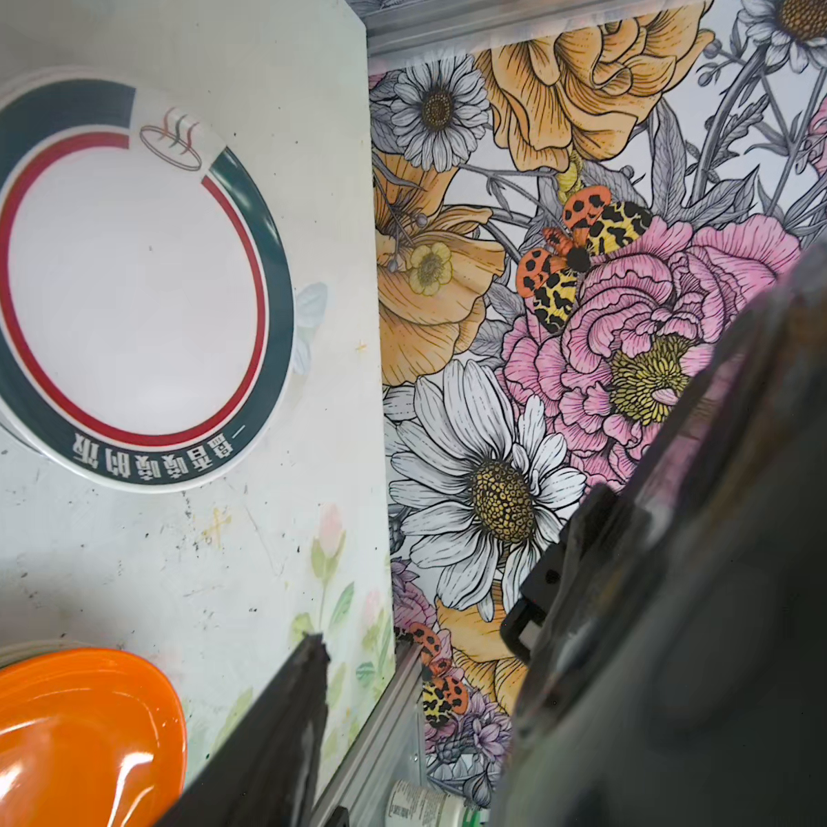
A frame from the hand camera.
Relative to the gripper's fingertips, the orange plate at pixel <57, 745> is positioned seventeen centimetres to the left, fourteen centimetres down and six centimetres forward.
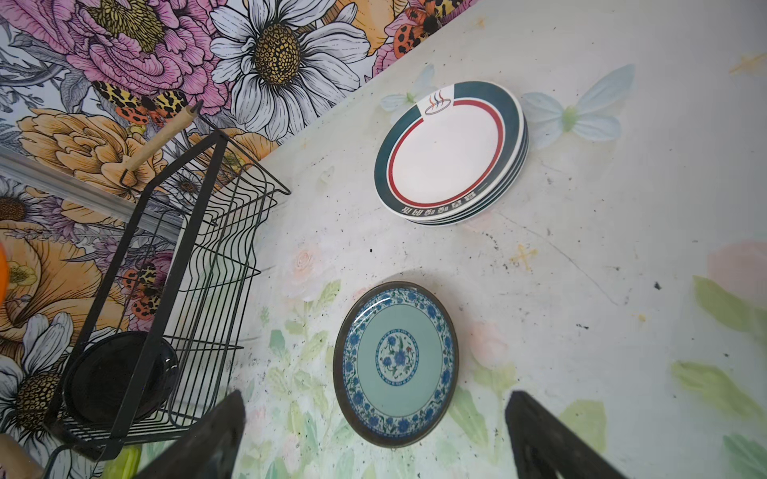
Relative to the gripper's fingertips, the top teal-rimmed plate at pixel <448, 150> is positioned nine centimetres to the right, five centimetres up and twenty-eight centimetres forward.
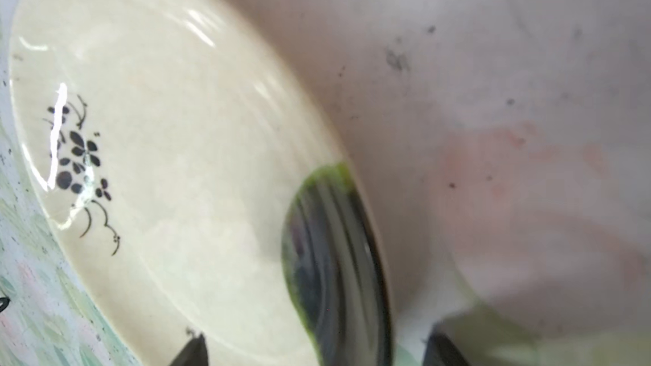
Relative to the gripper's fingertips, the cream plate at pixel <177, 135> is positioned four centimetres to the left, four centimetres up and four centimetres forward.
